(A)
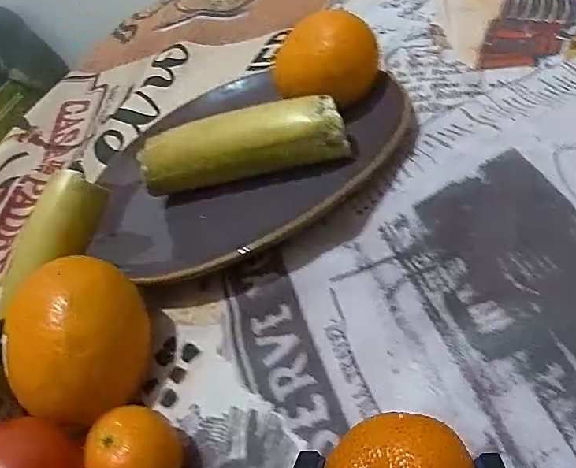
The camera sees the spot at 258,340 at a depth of 174 mm.
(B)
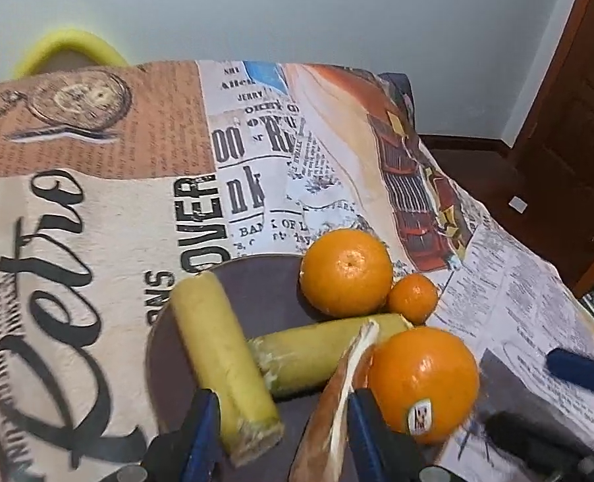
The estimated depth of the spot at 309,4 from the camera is 1184 mm.
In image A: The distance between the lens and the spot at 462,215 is 184 mm.
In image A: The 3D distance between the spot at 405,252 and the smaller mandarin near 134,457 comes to 121 mm.
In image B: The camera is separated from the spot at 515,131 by 1954 mm.
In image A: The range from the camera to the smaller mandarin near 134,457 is 131 mm.
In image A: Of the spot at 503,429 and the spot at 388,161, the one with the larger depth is the spot at 388,161.
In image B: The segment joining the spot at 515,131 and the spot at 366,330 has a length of 2209 mm.
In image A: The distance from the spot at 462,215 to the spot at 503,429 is 91 mm.
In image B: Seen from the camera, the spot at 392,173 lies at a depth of 435 mm.
